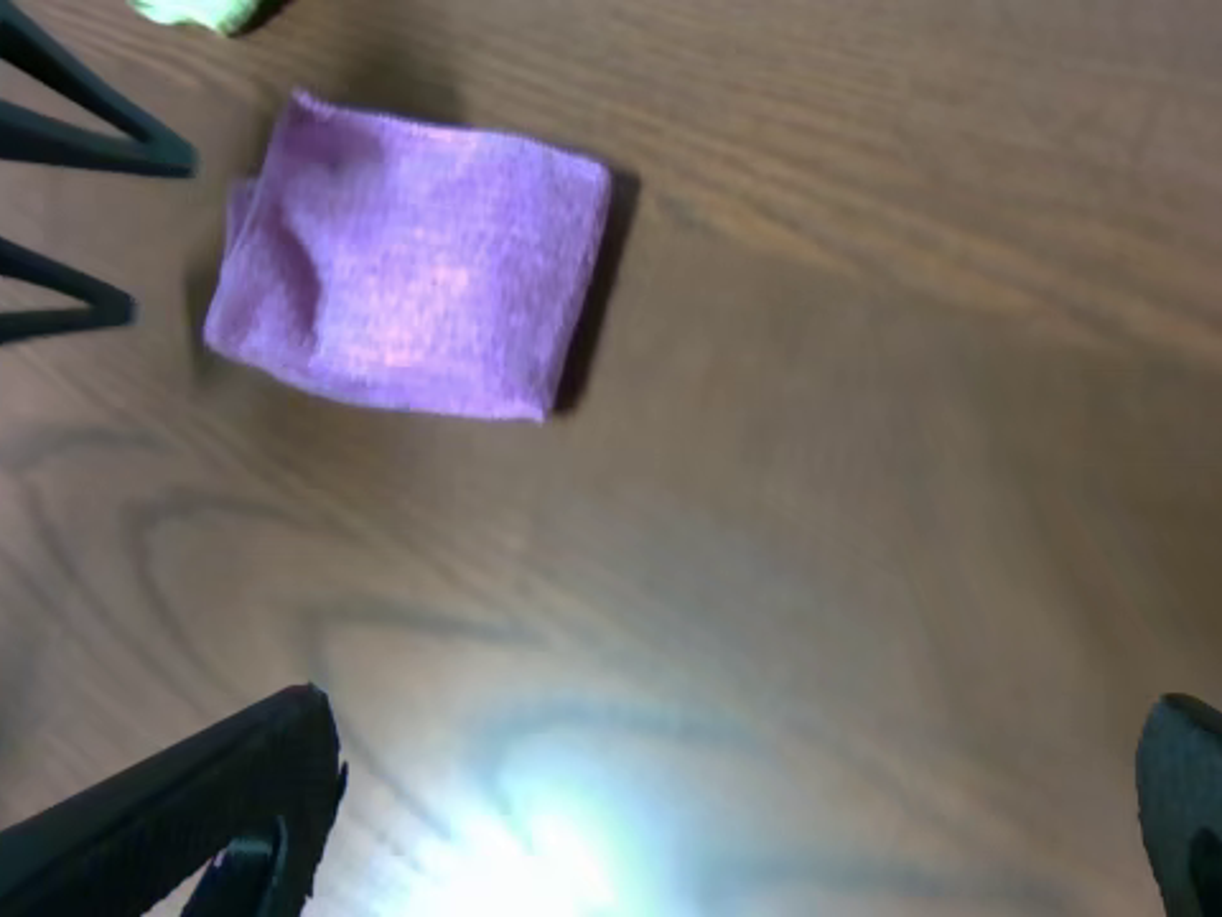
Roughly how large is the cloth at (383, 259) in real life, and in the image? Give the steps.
Actual span ~ 15.4 cm
Endpoints: (229, 227), (580, 300)
Apparent span = sqrt((580 - 229)**2 + (300 - 227)**2) = 359 px
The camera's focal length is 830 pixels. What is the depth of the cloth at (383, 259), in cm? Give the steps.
Distance from the camera = focal length * actual span / apparent span = 830 * 15.4 / 359 = 35.6 cm
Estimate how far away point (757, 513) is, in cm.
30.6
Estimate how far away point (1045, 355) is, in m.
0.300
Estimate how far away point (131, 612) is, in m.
0.356
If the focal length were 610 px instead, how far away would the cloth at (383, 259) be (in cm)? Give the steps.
Distance from the camera = focal length * actual span / apparent span = 610 * 15.4 / 359 = 26.2 cm
